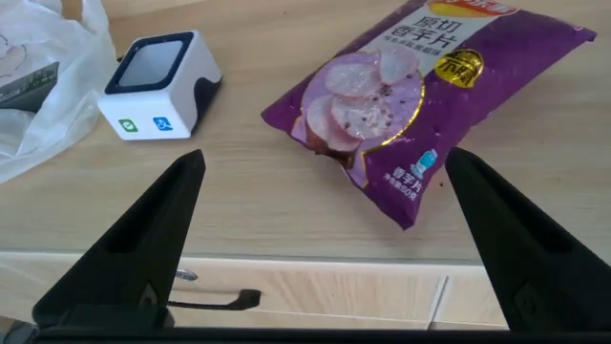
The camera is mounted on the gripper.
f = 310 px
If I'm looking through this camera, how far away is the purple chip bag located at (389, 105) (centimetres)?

22.1 centimetres.

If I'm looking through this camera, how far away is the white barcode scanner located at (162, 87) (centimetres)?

30.3 centimetres.

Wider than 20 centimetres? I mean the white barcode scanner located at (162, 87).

nope

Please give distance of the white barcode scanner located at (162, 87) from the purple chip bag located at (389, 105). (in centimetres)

I'd say 21.6 centimetres.

